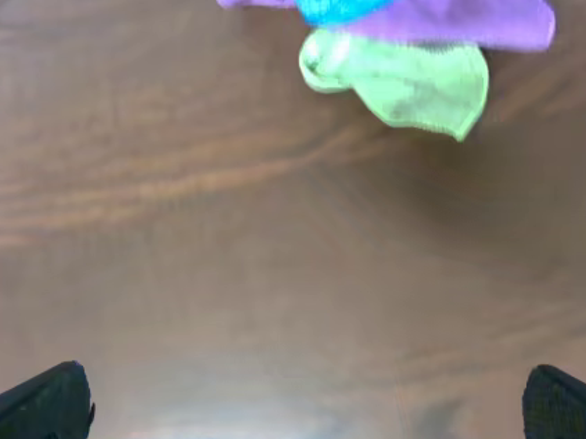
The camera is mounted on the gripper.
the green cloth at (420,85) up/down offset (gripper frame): Up 37 millimetres.
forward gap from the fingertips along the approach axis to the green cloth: 258 millimetres.
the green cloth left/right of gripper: Right.
